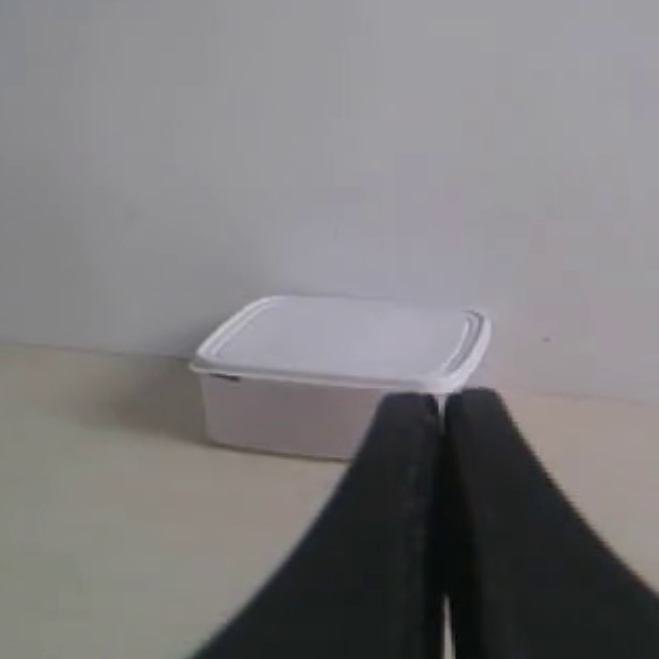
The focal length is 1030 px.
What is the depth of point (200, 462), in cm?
66.7
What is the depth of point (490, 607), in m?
0.076
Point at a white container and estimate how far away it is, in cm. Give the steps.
Position in the image: (294, 372)
Opposite edges: (191, 366), (459, 387)
Apparent size = sqrt((459 - 191)**2 + (387 - 366)**2) = 269 px
Physical size ~ 17.7 cm
Distance = focal length * physical size / apparent size = 1030 * 17.7 / 269 = 67.8 cm
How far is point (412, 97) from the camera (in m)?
0.718
